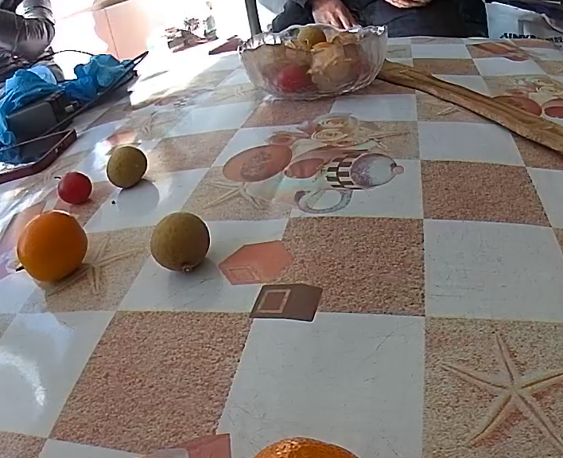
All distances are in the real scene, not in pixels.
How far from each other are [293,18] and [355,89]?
881 mm

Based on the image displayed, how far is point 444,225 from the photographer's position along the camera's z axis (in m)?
0.22

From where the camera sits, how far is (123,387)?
0.535ft

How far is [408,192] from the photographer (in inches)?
9.65

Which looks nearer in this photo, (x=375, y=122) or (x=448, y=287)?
(x=448, y=287)

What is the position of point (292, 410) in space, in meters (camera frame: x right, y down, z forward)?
(0.003, 0.056, 0.144)

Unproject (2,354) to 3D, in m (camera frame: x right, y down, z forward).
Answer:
(-0.129, 0.049, 0.194)

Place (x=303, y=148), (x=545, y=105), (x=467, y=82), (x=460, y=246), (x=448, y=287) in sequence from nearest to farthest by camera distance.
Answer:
(x=448, y=287) < (x=460, y=246) < (x=303, y=148) < (x=545, y=105) < (x=467, y=82)

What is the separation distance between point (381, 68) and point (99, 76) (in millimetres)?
320

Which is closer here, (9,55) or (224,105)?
(224,105)

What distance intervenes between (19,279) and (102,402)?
0.12 meters

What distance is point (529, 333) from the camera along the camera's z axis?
154 millimetres

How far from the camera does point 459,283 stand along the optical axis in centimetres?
18.1

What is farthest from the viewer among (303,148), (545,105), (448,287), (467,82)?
(467,82)

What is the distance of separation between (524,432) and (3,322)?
0.759ft

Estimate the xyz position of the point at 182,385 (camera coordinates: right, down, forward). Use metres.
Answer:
(-0.035, 0.052, 0.160)

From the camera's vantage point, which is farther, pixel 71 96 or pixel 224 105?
pixel 71 96

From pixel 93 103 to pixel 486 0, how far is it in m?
1.46

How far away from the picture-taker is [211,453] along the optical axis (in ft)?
0.44

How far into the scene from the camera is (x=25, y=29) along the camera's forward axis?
1254mm

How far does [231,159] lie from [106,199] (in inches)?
3.29

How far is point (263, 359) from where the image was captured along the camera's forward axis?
164mm

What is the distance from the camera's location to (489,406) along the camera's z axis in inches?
5.22
